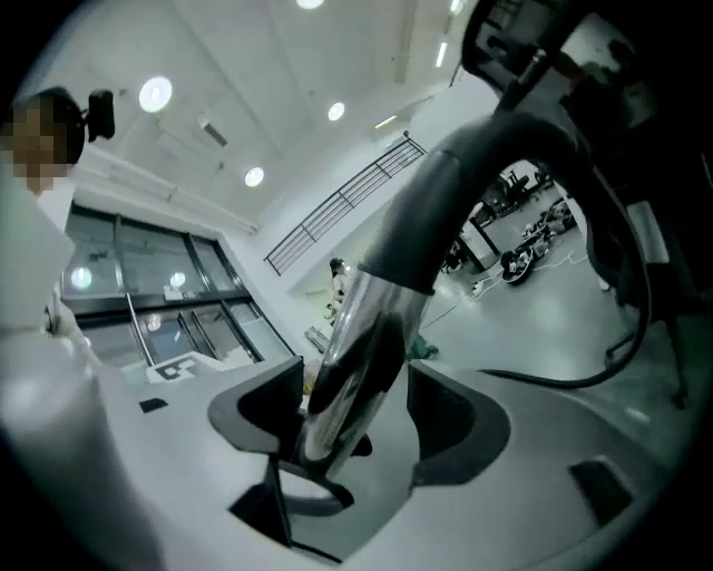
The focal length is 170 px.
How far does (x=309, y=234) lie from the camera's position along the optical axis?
4884 mm

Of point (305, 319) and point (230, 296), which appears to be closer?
point (230, 296)

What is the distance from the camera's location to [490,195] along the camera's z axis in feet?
9.798

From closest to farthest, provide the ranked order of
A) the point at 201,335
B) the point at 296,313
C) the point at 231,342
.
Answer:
the point at 201,335 → the point at 231,342 → the point at 296,313

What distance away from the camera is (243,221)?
446.8 cm

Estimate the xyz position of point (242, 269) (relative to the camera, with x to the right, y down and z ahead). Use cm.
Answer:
(-269.3, -24.8, 374.2)

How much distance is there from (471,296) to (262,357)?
3442 millimetres

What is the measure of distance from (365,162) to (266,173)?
3.273 metres

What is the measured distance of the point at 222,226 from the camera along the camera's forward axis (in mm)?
3967

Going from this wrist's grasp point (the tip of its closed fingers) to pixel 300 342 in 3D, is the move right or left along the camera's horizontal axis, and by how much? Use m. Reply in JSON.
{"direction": "left", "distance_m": 1.170}

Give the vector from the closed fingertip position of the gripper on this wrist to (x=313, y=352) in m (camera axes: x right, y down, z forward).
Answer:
(-0.895, 1.702, 3.675)

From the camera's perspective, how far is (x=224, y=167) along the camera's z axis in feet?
11.436

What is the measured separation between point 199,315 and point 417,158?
6914 millimetres

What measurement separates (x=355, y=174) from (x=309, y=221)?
82.10 inches

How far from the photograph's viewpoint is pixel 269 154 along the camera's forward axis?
4.247 meters

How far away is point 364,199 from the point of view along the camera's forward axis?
4601 mm

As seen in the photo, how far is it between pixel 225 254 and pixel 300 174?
3.355 meters

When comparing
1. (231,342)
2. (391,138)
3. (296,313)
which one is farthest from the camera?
(391,138)

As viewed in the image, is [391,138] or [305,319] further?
[391,138]

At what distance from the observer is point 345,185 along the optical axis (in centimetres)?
476.2

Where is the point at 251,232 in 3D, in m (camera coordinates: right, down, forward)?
(-3.378, -1.581, 5.101)

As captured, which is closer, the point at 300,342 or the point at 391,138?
the point at 300,342

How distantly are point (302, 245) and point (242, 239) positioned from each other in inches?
75.20

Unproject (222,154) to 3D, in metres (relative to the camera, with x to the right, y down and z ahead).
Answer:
(-3.383, -3.275, 3.144)

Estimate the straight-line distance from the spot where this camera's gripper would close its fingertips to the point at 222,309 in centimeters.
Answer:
360.8

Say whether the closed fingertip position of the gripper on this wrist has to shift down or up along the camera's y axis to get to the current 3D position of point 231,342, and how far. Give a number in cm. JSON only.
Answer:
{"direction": "down", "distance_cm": 103.2}

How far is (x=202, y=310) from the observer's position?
2.279m
